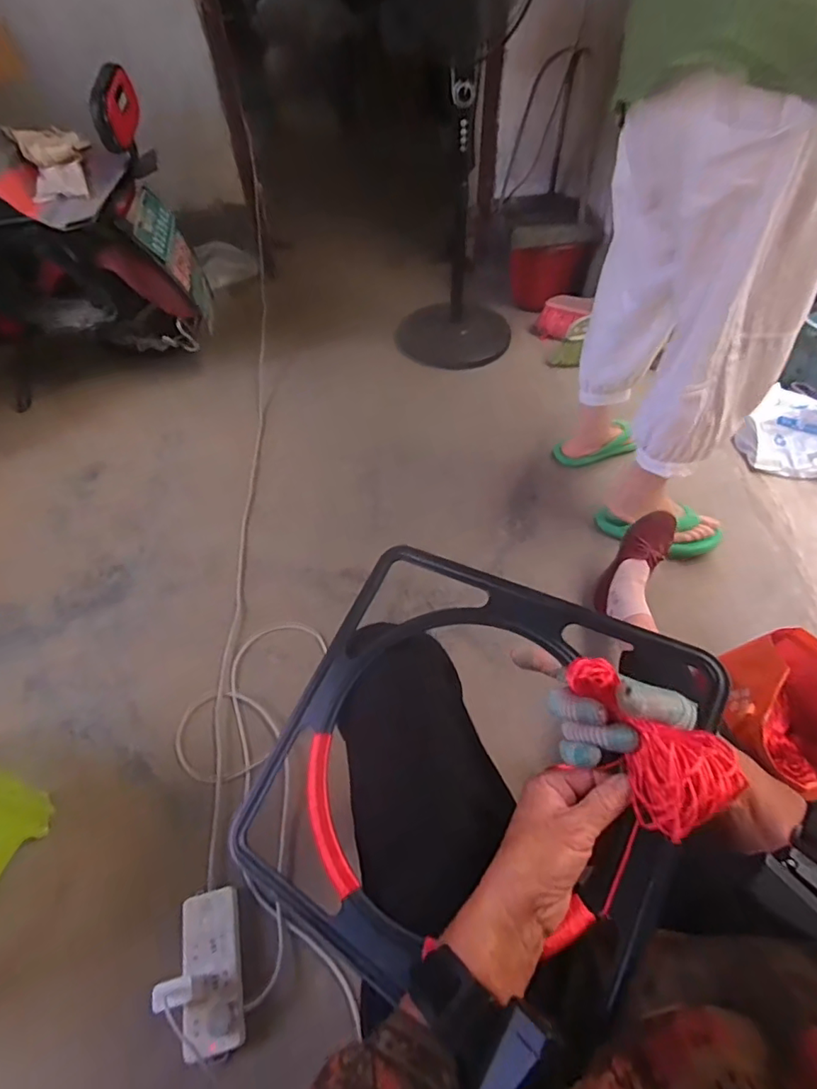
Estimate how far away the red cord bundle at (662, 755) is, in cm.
38.2
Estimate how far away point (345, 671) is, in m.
0.425
